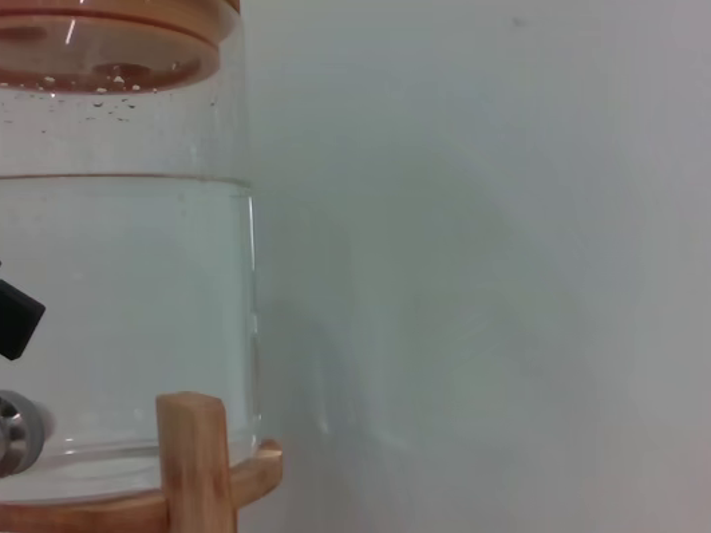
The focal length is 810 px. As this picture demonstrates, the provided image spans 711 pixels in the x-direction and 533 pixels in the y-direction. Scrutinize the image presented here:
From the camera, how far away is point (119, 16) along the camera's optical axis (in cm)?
32.6

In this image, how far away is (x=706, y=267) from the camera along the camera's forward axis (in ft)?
1.237

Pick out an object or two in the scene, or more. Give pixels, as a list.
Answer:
- glass dispenser (94,271)

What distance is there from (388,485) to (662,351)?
0.572 feet

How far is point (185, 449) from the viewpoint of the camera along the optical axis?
12.04 inches

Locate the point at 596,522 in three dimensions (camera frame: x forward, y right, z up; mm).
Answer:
(409, 122, -130)

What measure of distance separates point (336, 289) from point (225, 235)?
13.6 centimetres

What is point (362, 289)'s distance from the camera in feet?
1.553

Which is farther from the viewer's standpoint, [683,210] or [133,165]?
[683,210]

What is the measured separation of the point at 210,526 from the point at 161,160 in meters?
0.149

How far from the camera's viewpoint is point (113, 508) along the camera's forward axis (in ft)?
1.031

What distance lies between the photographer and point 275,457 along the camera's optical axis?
383 mm

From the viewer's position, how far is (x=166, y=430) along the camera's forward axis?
0.316 metres

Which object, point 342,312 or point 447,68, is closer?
point 447,68

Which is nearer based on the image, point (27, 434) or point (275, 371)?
point (27, 434)

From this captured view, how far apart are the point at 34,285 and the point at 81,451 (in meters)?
0.069

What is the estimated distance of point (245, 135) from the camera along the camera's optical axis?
1.272ft

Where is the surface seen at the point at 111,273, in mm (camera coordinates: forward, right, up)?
(326, -98, -3)
